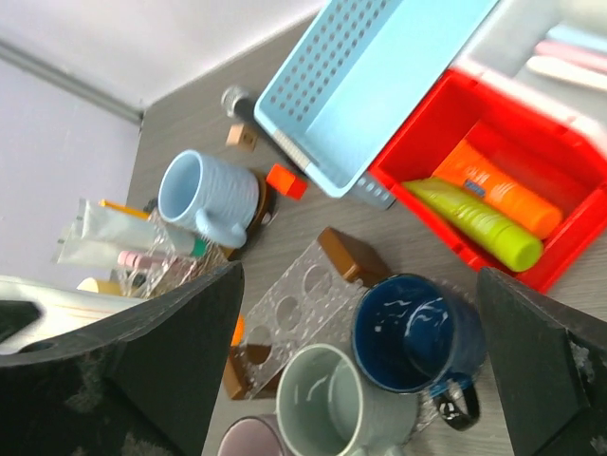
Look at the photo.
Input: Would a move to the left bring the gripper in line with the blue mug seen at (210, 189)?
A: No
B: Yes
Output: B
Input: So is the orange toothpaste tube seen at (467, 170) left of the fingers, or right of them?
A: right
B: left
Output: A
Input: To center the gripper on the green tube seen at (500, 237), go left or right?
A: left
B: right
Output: B
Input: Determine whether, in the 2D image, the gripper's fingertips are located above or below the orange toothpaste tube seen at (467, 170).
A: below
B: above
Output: A
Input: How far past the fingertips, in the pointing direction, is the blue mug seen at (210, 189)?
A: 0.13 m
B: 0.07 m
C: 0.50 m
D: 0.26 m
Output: D
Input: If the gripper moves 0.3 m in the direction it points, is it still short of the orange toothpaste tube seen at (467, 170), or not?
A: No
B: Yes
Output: A
